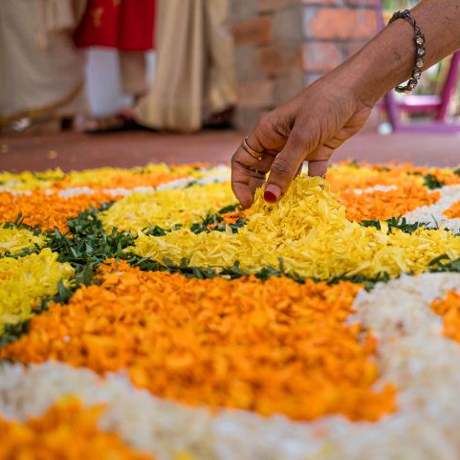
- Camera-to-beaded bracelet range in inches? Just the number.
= 25
